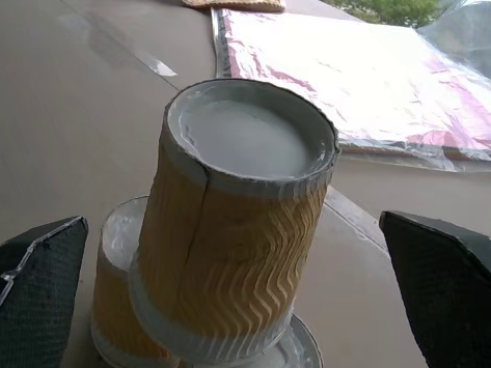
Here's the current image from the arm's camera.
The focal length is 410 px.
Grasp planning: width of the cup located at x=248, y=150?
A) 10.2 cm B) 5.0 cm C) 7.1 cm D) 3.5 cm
B
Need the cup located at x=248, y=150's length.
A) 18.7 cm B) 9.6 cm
B
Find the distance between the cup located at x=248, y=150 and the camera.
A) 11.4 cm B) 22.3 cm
A
